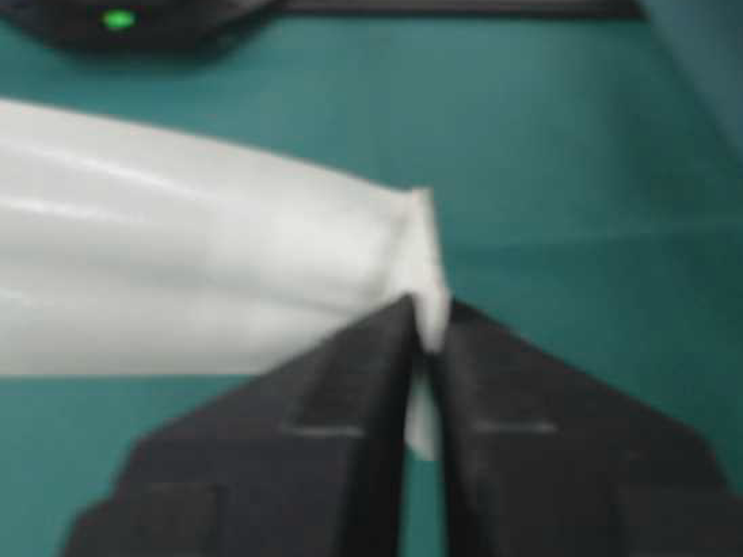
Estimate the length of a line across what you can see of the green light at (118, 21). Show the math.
True size ≈ 2.0 cm
Opposite edges: (101, 21), (136, 21)
Size in the image = 136 - 101 = 35 px
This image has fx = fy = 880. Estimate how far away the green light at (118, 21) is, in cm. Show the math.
Depth = focal length · true size / size in the image = 880 · 2.0 / 35 = 50.3 cm
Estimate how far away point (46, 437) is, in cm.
34.0
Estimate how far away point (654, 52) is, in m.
0.602
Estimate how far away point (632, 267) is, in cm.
44.6
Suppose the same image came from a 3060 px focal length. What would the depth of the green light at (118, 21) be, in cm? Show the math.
Depth = focal length · true size / size in the image = 3060 · 2.0 / 35 = 174.9 cm
